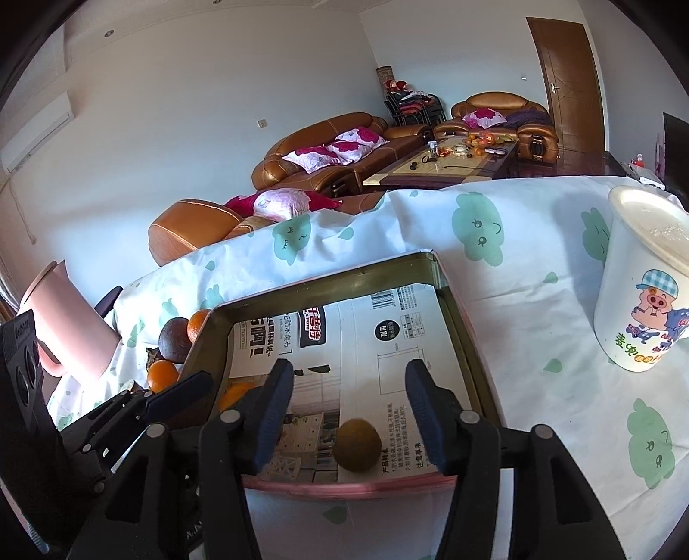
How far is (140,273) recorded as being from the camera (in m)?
1.808

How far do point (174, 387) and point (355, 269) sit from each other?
157mm

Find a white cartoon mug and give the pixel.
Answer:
(642, 284)

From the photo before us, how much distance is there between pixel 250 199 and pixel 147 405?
4.626ft

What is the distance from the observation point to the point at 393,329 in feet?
0.650

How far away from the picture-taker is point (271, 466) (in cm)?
14.1

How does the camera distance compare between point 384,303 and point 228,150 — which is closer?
point 384,303

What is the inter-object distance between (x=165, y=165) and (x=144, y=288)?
2.207 m

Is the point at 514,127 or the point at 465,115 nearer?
the point at 514,127

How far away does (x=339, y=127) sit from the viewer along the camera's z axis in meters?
2.669

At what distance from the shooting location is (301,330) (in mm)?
225

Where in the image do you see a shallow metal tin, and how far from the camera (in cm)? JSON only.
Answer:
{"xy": [328, 280], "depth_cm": 20.7}

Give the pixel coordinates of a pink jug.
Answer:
[64,327]

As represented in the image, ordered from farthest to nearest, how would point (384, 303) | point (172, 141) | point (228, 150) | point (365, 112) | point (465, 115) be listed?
point (365, 112), point (465, 115), point (228, 150), point (172, 141), point (384, 303)

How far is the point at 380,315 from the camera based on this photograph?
211mm

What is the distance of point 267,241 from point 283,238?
21 millimetres

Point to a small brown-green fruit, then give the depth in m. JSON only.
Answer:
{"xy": [357, 444], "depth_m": 0.127}

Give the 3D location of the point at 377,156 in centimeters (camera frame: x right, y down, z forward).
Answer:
(29.6, -137.4, 231.8)

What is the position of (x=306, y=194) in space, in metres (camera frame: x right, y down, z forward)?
(-0.229, -0.569, 1.384)

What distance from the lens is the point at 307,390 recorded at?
0.597ft

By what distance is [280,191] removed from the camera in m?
1.327
